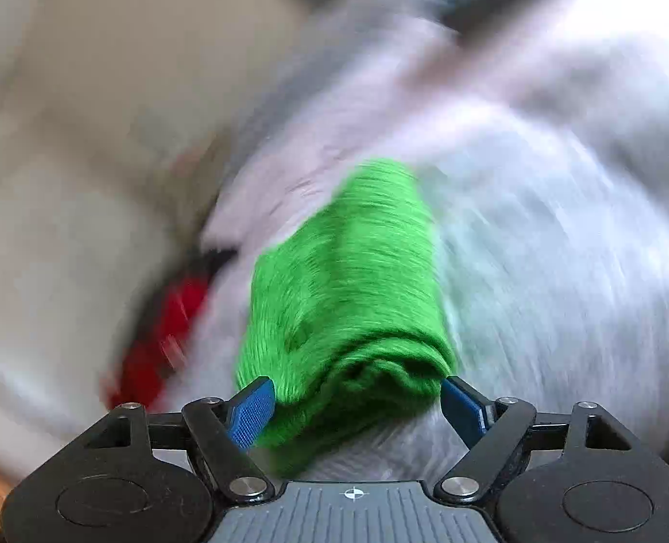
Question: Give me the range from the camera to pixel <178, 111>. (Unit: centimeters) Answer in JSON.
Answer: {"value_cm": 186.4}

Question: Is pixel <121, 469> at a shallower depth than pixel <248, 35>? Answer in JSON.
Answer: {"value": true}

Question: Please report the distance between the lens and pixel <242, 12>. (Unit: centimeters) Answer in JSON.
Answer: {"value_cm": 152.6}

